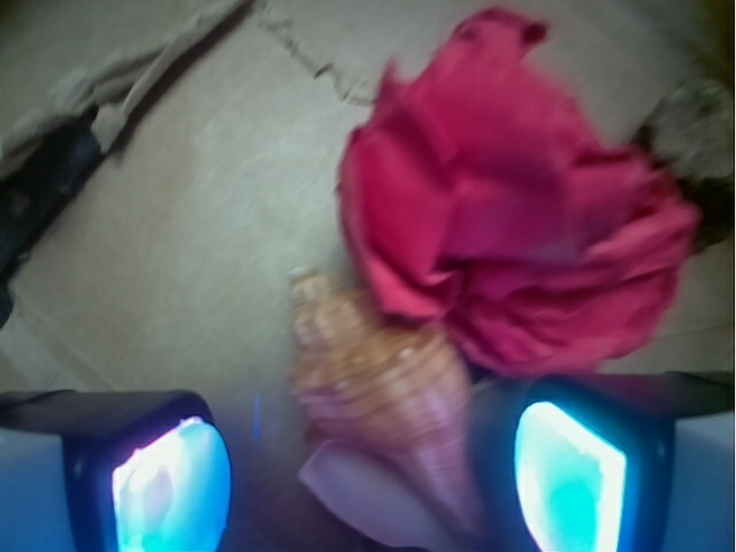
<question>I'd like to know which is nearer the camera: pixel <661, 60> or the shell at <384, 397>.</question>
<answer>shell at <384, 397></answer>
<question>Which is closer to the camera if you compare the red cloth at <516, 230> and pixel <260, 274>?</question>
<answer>red cloth at <516, 230></answer>
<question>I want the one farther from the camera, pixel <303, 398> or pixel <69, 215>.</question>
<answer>pixel <69, 215></answer>
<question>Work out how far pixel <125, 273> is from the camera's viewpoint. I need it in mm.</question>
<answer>85</answer>
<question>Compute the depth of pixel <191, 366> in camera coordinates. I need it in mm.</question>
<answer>83</answer>
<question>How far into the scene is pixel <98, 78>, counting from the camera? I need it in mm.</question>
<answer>75</answer>
